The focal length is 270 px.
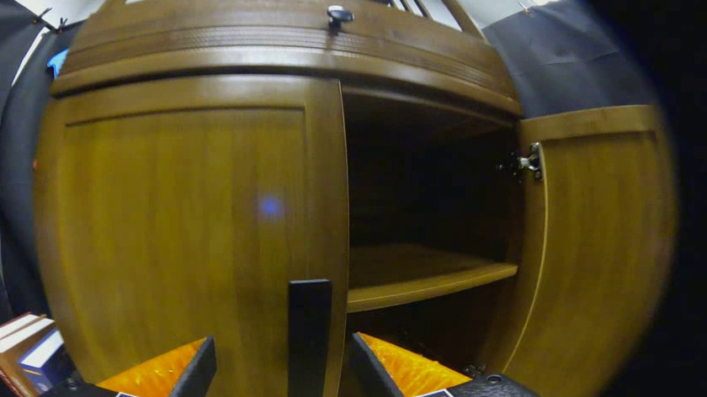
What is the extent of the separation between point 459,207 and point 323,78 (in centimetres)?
32.6

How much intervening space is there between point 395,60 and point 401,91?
0.036m

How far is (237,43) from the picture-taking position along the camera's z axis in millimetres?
170

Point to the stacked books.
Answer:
(25, 350)

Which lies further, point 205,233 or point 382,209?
point 382,209

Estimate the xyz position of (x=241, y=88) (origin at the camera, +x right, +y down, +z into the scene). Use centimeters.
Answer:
(-8.0, -9.9, 17.8)

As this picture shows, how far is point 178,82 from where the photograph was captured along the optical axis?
156 millimetres

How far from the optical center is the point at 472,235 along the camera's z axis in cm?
39.7

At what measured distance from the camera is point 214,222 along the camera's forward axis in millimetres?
166

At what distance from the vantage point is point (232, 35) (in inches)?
6.65

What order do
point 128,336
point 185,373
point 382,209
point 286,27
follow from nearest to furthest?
point 185,373
point 128,336
point 286,27
point 382,209

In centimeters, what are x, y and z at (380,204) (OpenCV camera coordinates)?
(6.0, 1.5, 58.2)

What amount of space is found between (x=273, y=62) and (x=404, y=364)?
24.0 centimetres

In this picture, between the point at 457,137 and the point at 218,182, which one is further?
the point at 457,137

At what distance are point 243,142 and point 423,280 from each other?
221mm

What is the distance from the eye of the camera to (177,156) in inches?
6.14

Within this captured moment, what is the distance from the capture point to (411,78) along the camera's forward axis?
0.231 metres

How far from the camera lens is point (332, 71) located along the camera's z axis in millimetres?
202
